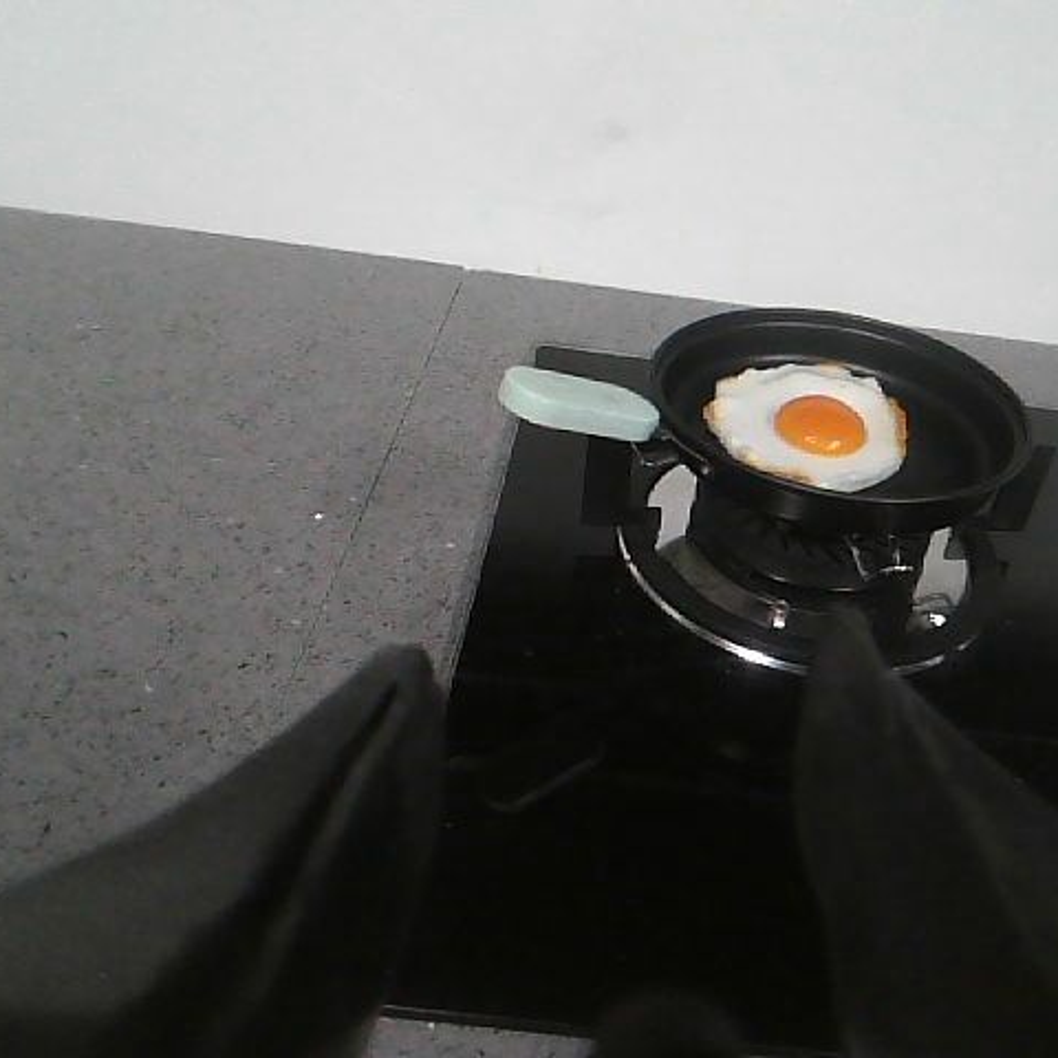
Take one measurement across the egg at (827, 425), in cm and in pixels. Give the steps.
Actual span: about 8.6 cm
Opposite edges: (715, 393), (904, 448)
Span in the image = sqrt((904 - 715)^2 + (448 - 393)^2) = 197 px
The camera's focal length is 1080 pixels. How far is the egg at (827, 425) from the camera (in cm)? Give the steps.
Distance = focal length * actual span / span in the image = 1080 * 8.6 / 197 = 47.1 cm
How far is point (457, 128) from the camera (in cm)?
67.8
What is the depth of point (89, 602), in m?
0.44
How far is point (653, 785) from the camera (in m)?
0.39
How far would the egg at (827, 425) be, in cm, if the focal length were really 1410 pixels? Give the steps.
Distance = focal length * actual span / span in the image = 1410 * 8.6 / 197 = 61.6 cm
